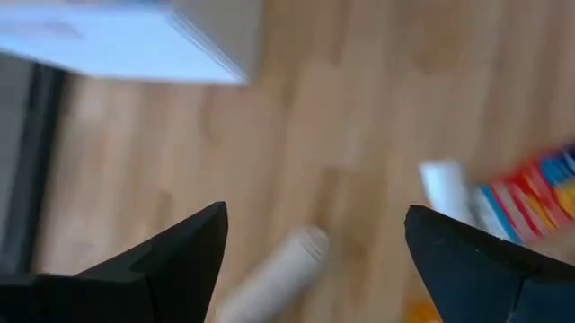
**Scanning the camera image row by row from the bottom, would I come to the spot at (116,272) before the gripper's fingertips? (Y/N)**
Y.

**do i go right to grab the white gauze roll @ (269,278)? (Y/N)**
N

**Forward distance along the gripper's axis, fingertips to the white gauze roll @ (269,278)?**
Something like 180 mm.

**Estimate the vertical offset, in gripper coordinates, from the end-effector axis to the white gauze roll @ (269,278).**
The gripper should go 189 mm down.

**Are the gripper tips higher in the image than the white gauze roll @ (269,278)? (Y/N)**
Y.

